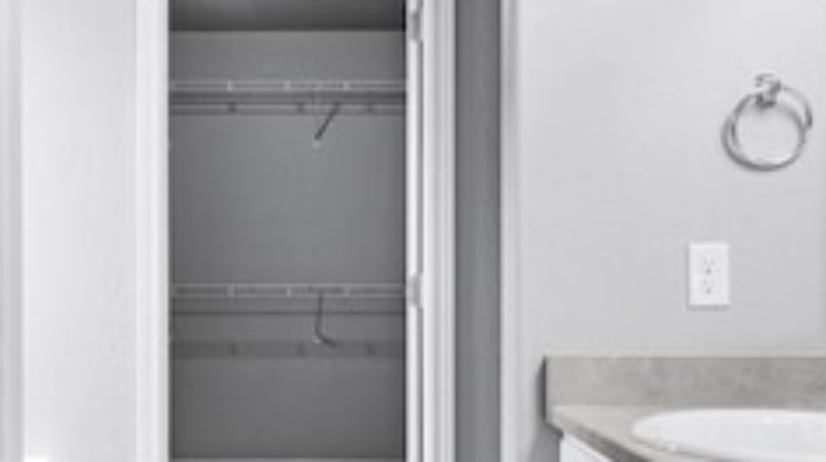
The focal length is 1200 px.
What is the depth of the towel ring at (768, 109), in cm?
223.0
